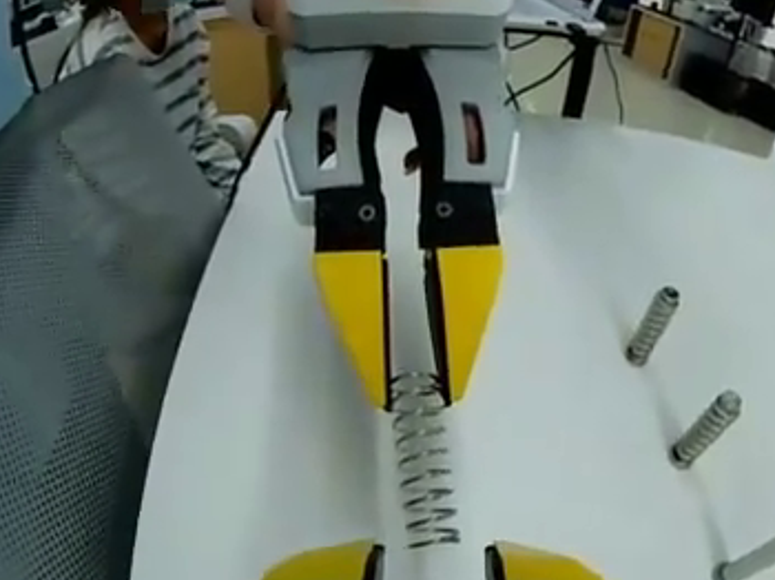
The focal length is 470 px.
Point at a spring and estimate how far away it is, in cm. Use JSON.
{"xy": [417, 401], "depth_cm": 14.1}
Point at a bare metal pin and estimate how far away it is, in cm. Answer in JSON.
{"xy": [663, 306], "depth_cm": 24.3}
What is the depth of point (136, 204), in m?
0.277
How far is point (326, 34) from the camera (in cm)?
13.4
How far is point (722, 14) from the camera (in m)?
3.275
